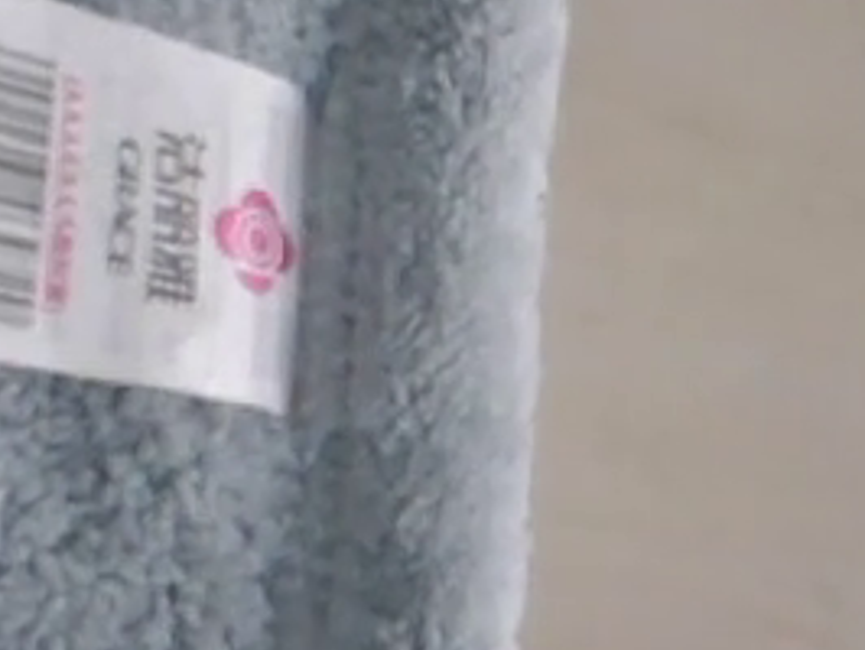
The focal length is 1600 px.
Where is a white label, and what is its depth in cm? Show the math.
Position in the image: (47, 186)
Edges: (19, 365), (85, 14)
Size in pixels = √((85 - 19)² + (365 - 14)²) = 357 px
Real size ≈ 3.0 cm
Distance = focal length · real size / size in pixels = 1600 · 3.0 / 357 = 13.4 cm
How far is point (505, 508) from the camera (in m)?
0.143
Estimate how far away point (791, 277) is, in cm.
15.2
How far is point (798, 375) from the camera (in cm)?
15.0
